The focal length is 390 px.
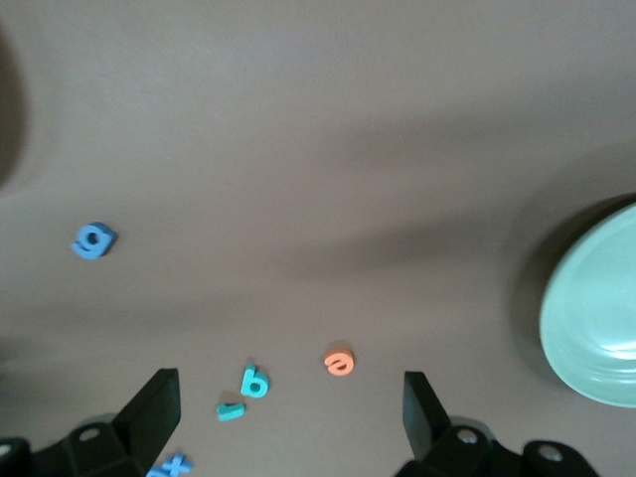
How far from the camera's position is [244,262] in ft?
1.07

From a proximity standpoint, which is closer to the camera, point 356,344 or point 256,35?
point 256,35

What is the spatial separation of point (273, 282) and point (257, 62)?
0.571ft

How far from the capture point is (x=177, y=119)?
28.7cm

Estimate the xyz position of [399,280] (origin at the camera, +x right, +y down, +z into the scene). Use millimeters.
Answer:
(68, 35, 328)

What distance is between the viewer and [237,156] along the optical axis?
11.61 inches

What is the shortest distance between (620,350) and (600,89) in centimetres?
22.7

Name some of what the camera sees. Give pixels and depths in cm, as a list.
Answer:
- green plate [596,309]: 32.6 cm

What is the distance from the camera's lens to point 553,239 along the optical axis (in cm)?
31.0

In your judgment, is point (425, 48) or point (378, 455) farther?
point (378, 455)

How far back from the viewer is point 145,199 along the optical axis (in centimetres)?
31.0

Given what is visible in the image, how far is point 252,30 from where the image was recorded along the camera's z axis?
26.4 cm

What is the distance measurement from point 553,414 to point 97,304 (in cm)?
44.7

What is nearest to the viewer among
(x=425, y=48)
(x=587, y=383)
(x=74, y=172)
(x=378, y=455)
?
(x=425, y=48)

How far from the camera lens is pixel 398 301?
33.5cm

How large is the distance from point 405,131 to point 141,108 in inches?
7.77

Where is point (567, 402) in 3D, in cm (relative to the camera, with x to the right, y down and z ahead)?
(24.0, 15.8, 36.9)

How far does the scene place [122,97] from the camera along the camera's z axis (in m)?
0.28
